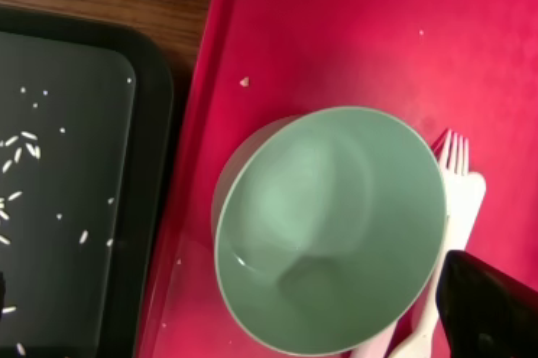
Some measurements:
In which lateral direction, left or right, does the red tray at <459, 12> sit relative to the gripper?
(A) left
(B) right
(B)

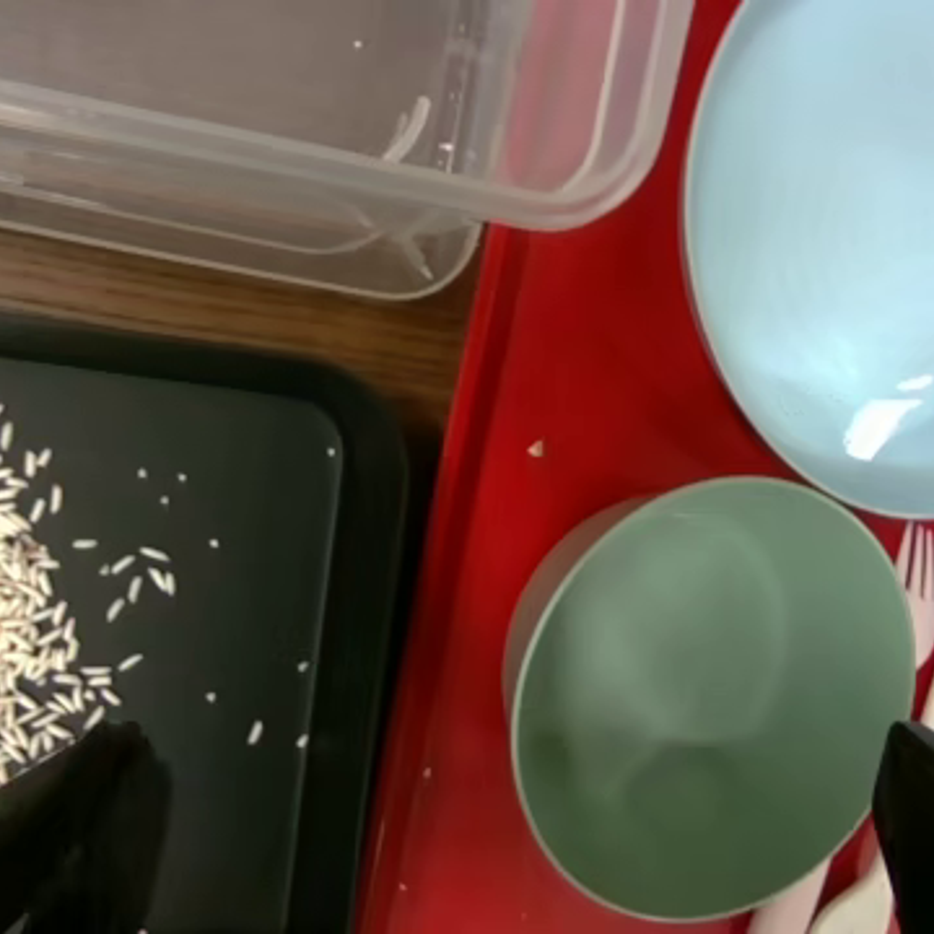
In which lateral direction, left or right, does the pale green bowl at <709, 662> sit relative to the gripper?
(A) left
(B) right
(B)

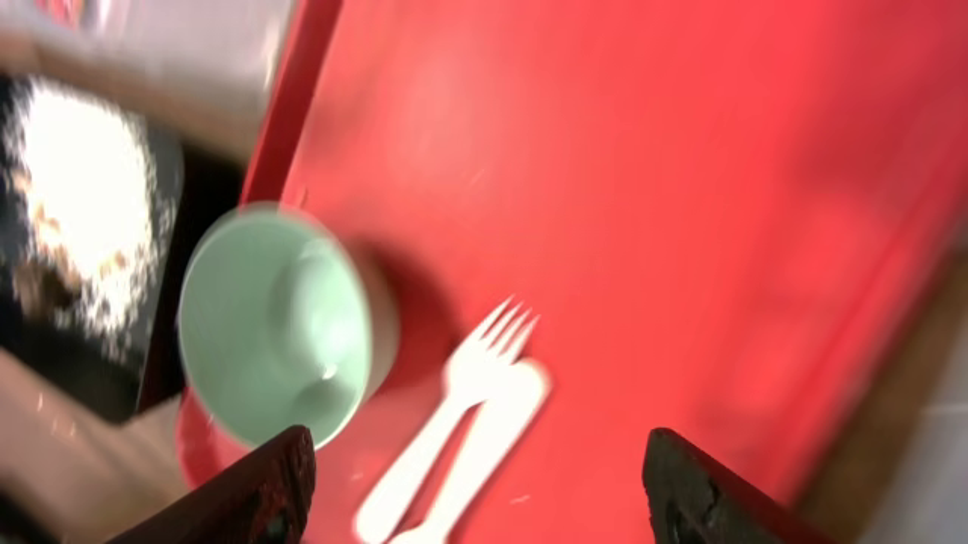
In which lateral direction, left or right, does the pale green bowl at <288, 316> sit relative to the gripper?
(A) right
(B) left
(B)

